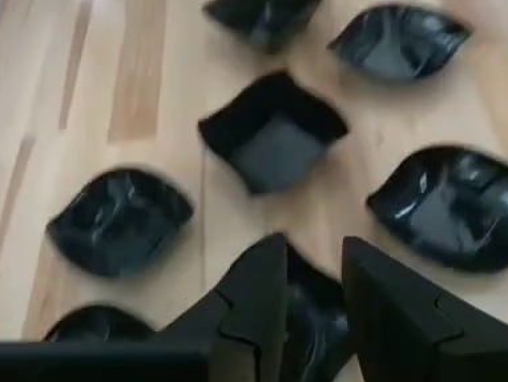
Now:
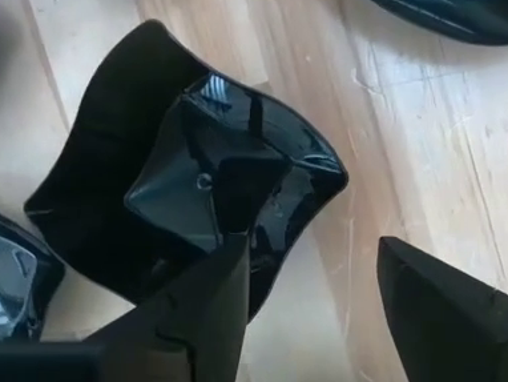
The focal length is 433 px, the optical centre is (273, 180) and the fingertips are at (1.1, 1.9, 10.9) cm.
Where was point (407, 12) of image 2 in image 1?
[419, 251]
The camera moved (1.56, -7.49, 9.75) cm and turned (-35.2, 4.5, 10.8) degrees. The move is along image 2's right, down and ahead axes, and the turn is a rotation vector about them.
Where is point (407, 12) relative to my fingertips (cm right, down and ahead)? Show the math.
Same point in image 1: (419, 251)
Lens distortion: small
Corrected for the turn = (419, 251) rotated by (35.2, -4.5, -10.8) degrees = (380, -57)
Shift in y = -57 - 12 = -69 px
Pixels from centre = -57 - 180 = -237 px
Depth = (focal length * move down - pixels from centre * move ahead) / shift = (433 * (-7.49) - (-237) * 9.75) / (-69) = (-3243.17 - (-2310.75)) / (-69) = -932.42 / (-69) = 13.5 cm
Right of the camera = (x - centre x) * depth / focal length = (407 - 273) * 13.5 / 433 = 4.2 cm
Down from the camera = (y - centre y) * depth / focal length = (12 - 180) * 13.5 / 433 = -5.2 cm
Offset = (right, down, depth) - fingertips = (4.2, -5.2, 13.5) - (1.1, 1.9, 10.9) = (3.1, -7.1, 2.6) cm
Would closing now pinch that exact spot? no
